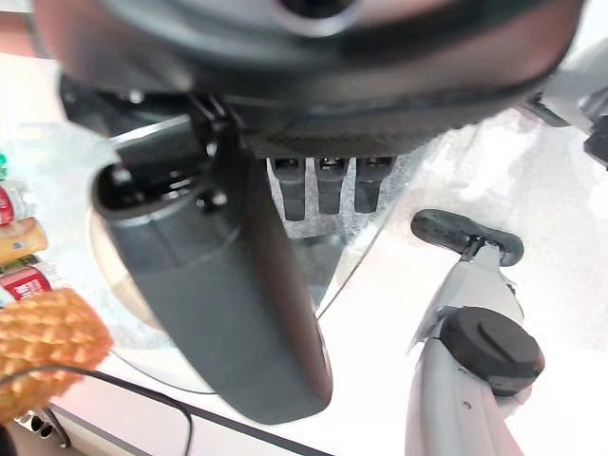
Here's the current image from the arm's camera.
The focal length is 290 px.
Give the depth of pixel (490,154) relative to the camera. I need it in cm. Just the number.

52.3

the depth at pixel (453,421) in cm? Just the number.

19.3

What's nearer the camera in this picture, pixel (291,403) or pixel (590,106)?

pixel (291,403)

What distance separates pixel (479,374) from the camera in cm? Just the number.

23.0

Distance of pixel (512,355) from the lens in cm? Just the number.

23.0

